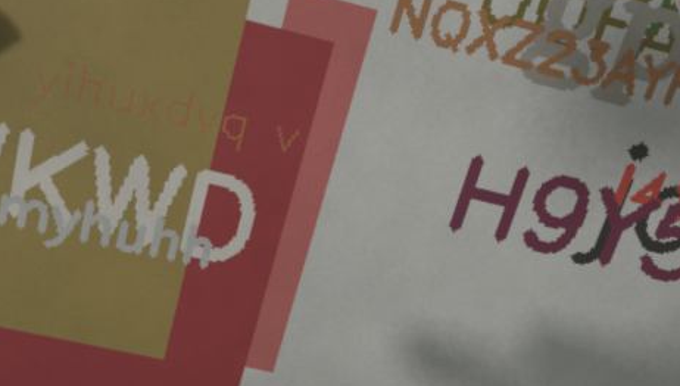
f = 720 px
> please estimate depth for point <539, 148>
Options: 15.4 centimeters | 71.2 centimeters | 33.2 centimeters | 152.8 centimeters
15.4 centimeters
> Not the pixel distance, the real one: how far is point <24, 374> from point <627, 252>?
Options: 47.3 centimeters | 13.7 centimeters | 25.5 centimeters
13.7 centimeters
> In this picture, how far from the camera is point <324, 345>?
Options: 7.0 centimeters | 16.5 centimeters | 10.8 centimeters | 25.1 centimeters
16.5 centimeters
> Distance, point <539, 330> to point <539, 148>?
Options: 8.0 centimeters | 4.3 centimeters | 14.7 centimeters
4.3 centimeters
> please estimate depth for point <666, 289>
Options: 10.7 centimeters | 16.9 centimeters
16.9 centimeters
